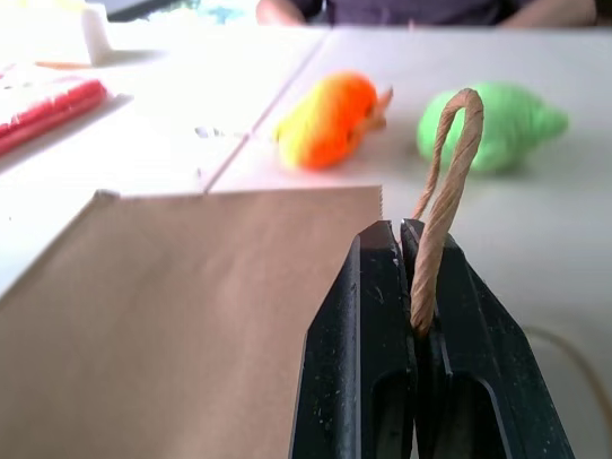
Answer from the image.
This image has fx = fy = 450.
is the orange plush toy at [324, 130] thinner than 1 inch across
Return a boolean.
False
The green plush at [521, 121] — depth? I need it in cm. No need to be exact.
About 30 centimeters.
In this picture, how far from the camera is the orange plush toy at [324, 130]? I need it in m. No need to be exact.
About 0.33 meters.
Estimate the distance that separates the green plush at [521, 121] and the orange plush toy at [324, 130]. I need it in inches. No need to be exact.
About 5 inches.
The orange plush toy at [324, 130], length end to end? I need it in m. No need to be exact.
About 0.09 meters.
